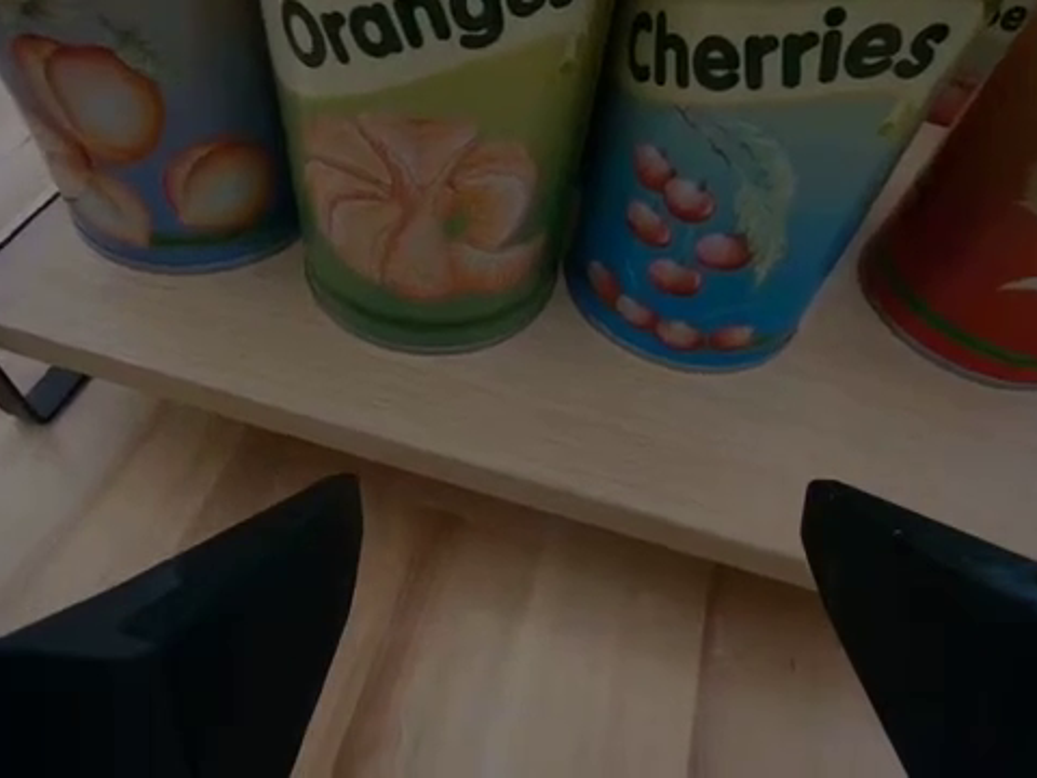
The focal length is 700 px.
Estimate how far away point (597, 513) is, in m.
0.16
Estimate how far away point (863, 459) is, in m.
0.17
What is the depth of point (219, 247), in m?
0.17
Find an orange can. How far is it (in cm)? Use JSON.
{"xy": [433, 176], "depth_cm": 13.0}
